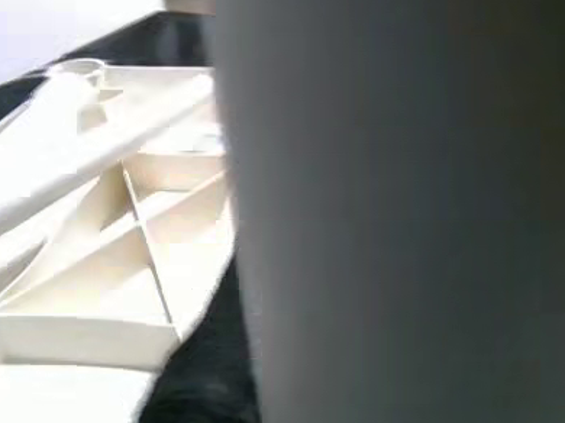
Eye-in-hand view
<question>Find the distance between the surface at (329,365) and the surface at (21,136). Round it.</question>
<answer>0.44 m</answer>
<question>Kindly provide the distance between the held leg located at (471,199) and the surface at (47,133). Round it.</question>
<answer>0.46 m</answer>
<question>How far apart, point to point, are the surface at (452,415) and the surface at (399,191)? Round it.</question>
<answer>0.03 m</answer>
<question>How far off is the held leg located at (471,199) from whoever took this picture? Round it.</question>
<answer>0.05 m</answer>
